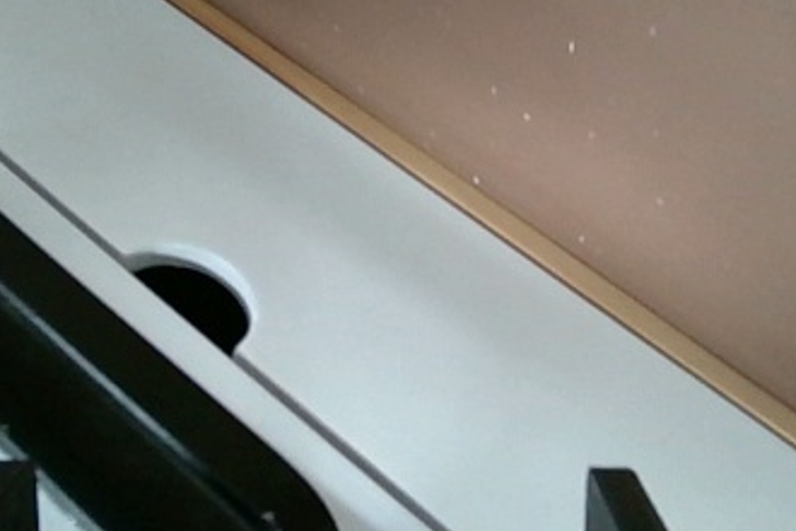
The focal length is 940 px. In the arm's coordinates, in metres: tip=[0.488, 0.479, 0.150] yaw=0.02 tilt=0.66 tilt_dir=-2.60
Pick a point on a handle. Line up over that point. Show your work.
Handle: at (25, 370)
Going straight down, the gripper lands at: (620, 171)
Error right in the picture ≈ -0.086 m
Error up in the picture ≈ -0.012 m
Picture right, in the arm's axes = (cos(yaw), sin(yaw)) = (cos(0.02), sin(0.02)) = (1.000, 0.020)
Picture up, in the arm's axes = (-sin(yaw), cos(yaw)) = (-0.020, 1.000)
Move = error right × picture right + error up × picture up = -0.086 × (1.000, 0.020) + (-0.012) × (-0.020, 1.000) = (-0.086, -0.014) m
New position = tip + move = (0.488, 0.479) + (-0.086, -0.014) = (0.402, 0.465) m
Distance to move = √((-0.086)² + (-0.014)²) = 0.087 m
Lined up to begin with (within 0.02 m)? 0.087 ≥ 0.02, so no
